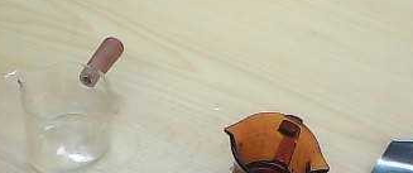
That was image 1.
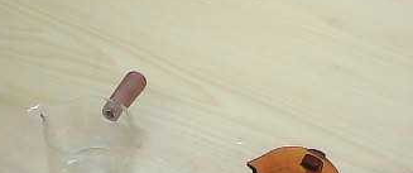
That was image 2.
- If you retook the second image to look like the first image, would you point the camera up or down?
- Down
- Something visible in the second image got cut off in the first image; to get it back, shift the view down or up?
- Up
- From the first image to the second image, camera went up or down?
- Up
